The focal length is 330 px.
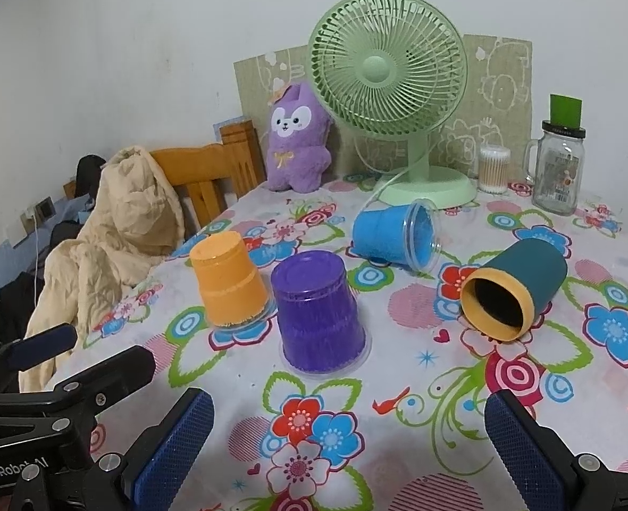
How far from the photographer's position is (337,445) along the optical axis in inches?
7.49

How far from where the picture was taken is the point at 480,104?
500mm

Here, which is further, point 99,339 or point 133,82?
point 133,82

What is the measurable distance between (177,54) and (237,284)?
2.351ft

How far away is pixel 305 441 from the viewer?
0.648ft

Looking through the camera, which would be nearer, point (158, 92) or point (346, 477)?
point (346, 477)

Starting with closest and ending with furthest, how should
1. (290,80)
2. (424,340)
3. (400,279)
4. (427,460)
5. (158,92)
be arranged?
(427,460), (424,340), (400,279), (290,80), (158,92)

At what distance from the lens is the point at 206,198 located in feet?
2.696

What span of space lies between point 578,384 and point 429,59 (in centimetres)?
38.2

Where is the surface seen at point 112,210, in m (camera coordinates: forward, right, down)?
(0.688, -0.491, -0.124)

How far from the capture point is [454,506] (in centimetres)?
13.5

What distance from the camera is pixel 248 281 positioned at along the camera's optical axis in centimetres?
30.0

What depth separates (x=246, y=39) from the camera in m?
0.599

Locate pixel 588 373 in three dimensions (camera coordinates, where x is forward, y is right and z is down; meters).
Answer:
(0.179, 0.218, 0.088)

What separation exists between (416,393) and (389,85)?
0.350 metres

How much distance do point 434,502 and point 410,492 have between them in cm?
1.7

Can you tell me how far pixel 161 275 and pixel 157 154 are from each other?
0.518 m

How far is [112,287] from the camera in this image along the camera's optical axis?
1.836ft

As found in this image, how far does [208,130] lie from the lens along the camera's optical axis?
0.752 meters

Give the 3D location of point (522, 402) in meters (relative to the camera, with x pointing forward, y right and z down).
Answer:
(0.179, 0.147, 0.101)

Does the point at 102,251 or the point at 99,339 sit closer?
the point at 99,339

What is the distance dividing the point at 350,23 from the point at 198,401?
1.459 ft

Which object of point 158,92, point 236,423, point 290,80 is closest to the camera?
point 236,423
